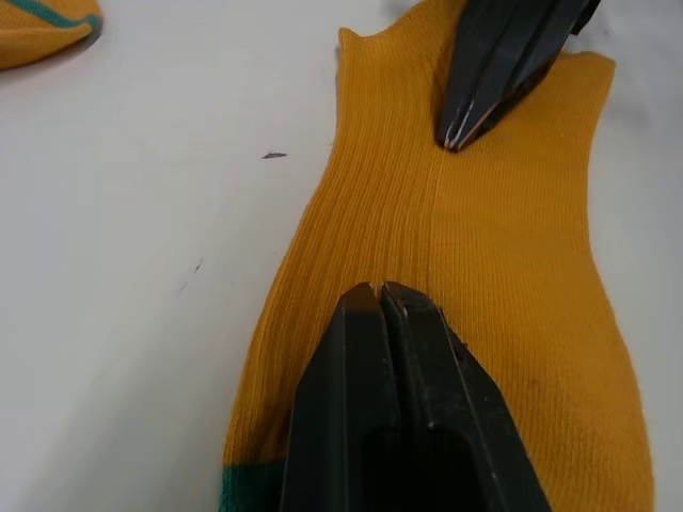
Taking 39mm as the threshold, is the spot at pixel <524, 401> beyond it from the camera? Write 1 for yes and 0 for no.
1
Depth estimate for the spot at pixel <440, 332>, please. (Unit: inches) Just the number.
2.9
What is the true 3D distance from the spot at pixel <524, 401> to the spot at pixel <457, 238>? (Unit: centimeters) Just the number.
4.3
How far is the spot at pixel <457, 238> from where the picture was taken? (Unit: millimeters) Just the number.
110
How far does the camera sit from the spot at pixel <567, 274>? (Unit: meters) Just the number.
0.106
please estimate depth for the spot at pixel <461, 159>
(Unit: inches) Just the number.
5.0
